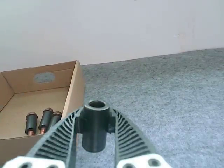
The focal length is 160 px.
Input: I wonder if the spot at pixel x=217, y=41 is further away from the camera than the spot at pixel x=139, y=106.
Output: Yes.
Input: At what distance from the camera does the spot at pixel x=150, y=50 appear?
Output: 451 mm.
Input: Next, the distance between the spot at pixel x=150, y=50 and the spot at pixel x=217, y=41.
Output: 185 mm.
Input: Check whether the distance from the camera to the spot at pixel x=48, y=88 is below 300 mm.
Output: No.
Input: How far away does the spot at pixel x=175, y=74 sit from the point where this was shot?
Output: 382 mm.
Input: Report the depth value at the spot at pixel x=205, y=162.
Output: 206 mm.
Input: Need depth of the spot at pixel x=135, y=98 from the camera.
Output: 332 mm.
